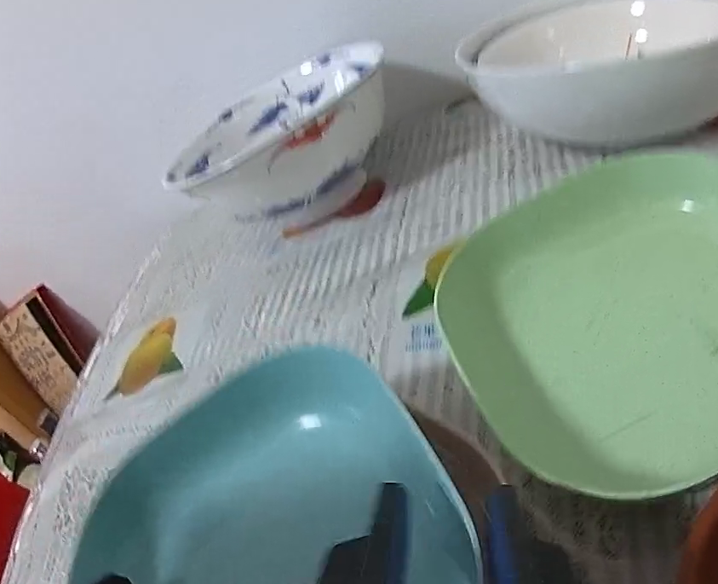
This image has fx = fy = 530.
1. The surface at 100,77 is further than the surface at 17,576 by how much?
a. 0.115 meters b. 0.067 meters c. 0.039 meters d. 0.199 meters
d
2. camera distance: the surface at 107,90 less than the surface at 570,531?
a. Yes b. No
b
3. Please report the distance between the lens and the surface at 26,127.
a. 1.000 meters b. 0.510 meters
b
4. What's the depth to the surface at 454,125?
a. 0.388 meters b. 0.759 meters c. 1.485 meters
a
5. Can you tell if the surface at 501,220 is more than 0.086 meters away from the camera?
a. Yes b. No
a
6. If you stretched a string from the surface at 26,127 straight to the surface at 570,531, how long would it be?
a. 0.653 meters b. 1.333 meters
a
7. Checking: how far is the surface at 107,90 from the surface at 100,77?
0.018 meters
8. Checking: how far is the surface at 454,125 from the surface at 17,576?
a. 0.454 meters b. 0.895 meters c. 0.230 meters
a
